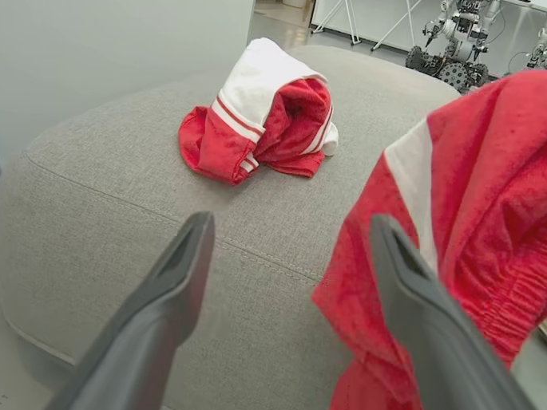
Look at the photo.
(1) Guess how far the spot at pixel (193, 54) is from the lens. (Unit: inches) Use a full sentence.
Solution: The camera is separated from the spot at pixel (193, 54) by 42.5 in.
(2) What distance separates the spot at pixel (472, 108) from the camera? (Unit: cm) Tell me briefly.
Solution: The depth of the spot at pixel (472, 108) is 18.2 cm.
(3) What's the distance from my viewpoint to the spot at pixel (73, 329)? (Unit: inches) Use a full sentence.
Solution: The distance between the lens and the spot at pixel (73, 329) is 15.8 in.
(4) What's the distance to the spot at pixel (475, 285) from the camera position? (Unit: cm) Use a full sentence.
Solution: Along the camera's viewing axis, the spot at pixel (475, 285) is 15.7 cm out.
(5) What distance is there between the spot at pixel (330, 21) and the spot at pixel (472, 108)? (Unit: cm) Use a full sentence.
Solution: The straight-line distance between the spot at pixel (330, 21) and the spot at pixel (472, 108) is 428.6 cm.
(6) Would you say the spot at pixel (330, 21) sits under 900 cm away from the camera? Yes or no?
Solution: yes
